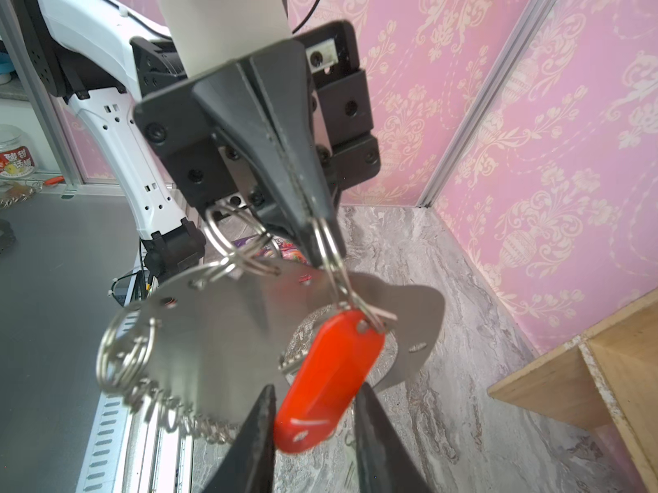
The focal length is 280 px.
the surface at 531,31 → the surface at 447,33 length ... 21 cm
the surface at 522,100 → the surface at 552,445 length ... 70 cm
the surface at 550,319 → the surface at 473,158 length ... 44 cm
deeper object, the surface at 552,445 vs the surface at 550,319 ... the surface at 550,319
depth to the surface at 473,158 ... 84 cm
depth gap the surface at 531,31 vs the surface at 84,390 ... 28 cm
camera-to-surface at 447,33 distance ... 65 cm
